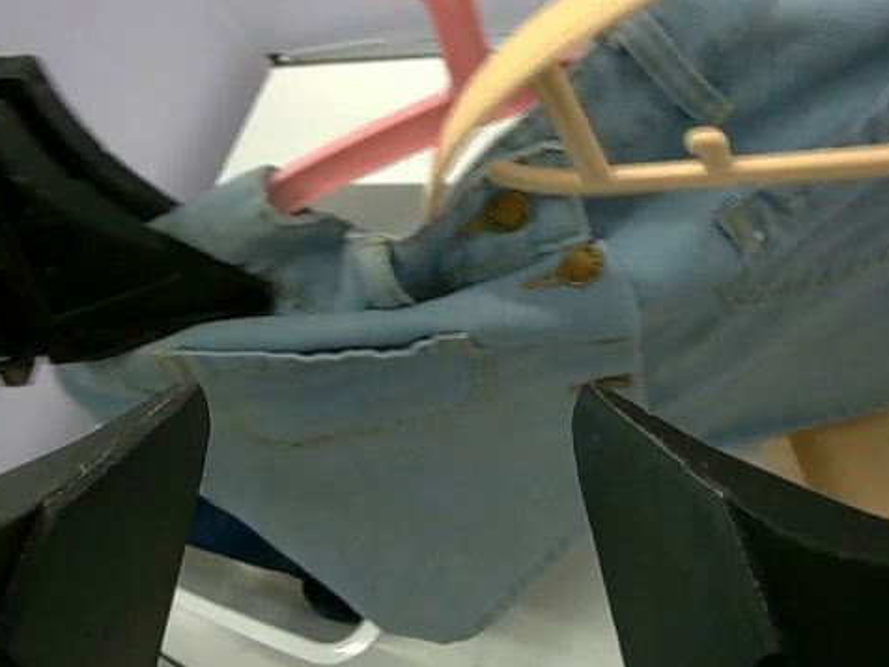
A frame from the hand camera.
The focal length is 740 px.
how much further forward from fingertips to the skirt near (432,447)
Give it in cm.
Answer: 7.0cm
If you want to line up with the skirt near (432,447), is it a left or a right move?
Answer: right
